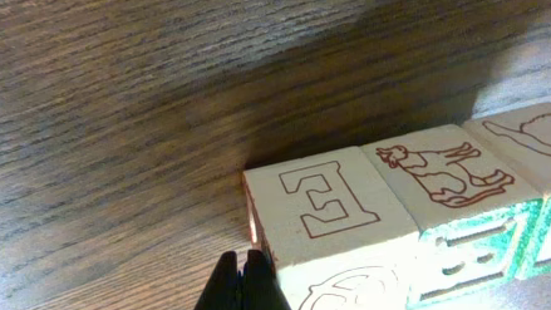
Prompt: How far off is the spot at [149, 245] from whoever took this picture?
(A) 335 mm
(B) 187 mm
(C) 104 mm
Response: (C)

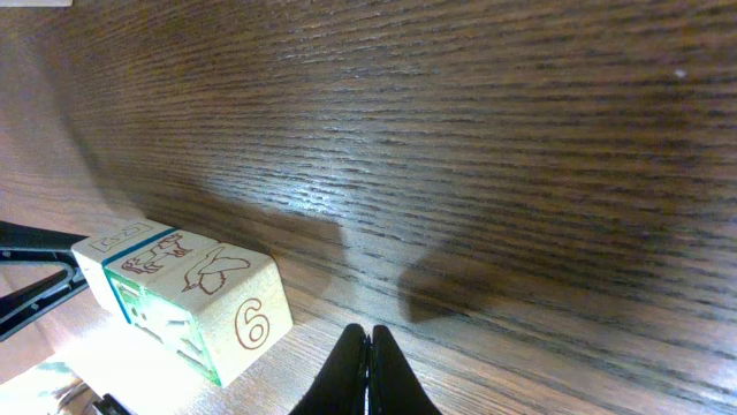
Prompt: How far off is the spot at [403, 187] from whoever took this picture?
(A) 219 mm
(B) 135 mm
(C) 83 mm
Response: (C)

